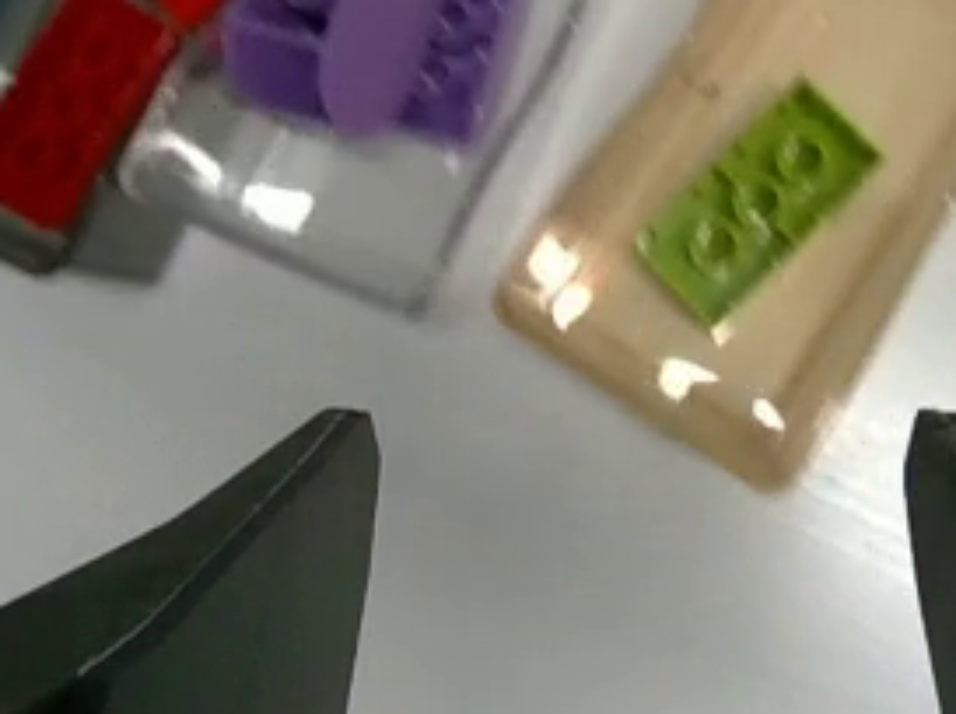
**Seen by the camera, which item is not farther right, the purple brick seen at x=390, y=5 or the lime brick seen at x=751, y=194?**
the purple brick

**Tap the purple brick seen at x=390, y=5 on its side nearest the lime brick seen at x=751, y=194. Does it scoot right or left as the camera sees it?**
left

